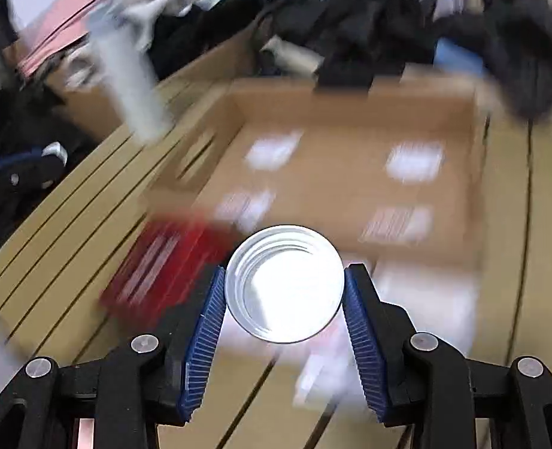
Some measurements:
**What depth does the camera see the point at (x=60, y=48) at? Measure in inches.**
42.8 inches.

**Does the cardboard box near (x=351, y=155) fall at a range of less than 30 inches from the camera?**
Yes.

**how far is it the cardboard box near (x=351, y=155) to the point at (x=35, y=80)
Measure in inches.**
47.7 inches.

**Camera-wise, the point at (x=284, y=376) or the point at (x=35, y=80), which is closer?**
The point at (x=284, y=376).

